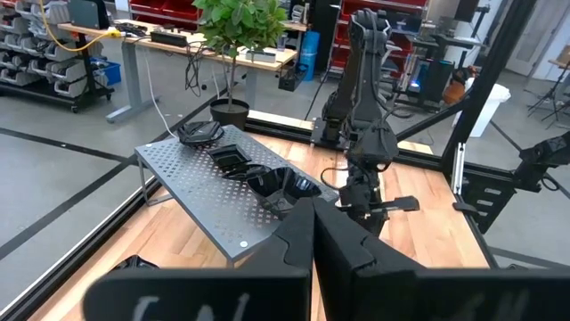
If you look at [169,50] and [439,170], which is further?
[169,50]

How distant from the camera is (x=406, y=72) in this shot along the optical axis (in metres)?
3.760

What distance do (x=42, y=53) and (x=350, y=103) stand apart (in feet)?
9.266

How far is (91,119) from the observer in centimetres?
263.2

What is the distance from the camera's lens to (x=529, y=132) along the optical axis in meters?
3.611

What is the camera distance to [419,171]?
2.848ft

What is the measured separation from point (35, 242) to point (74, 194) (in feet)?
1.289

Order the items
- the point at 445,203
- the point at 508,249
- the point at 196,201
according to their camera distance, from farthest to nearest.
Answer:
the point at 508,249
the point at 445,203
the point at 196,201

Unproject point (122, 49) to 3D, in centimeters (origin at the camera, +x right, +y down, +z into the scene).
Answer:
(-147.5, -101.5, 255.4)

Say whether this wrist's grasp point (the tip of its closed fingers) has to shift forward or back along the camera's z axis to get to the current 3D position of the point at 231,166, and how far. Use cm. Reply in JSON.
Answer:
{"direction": "forward", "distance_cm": 39.5}

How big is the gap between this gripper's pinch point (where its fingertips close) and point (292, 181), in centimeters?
35.6

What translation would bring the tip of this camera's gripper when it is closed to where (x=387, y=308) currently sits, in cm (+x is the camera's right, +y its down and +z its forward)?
(0.6, 0.4, -6.4)

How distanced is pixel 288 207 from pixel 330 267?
14.18 inches

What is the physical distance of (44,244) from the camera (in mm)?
1482

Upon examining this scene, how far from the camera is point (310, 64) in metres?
4.177

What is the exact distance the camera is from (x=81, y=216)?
5.482 ft

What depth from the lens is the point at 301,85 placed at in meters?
4.137

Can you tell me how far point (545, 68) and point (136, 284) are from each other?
6.735 metres

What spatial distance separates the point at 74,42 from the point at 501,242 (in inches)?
145.31

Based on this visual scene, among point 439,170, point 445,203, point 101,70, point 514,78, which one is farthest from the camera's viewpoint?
point 514,78

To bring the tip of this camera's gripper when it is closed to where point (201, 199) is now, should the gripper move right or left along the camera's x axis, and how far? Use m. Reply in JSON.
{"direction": "left", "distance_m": 0.139}

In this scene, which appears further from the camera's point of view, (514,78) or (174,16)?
(514,78)

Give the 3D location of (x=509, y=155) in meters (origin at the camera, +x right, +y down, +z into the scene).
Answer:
(2.337, -0.079, 2.998)

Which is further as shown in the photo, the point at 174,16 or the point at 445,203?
the point at 174,16

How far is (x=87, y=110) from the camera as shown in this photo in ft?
9.093

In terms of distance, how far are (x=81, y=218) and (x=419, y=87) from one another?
12.686 ft

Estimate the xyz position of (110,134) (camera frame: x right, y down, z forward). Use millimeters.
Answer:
(-1526, -250, 2474)
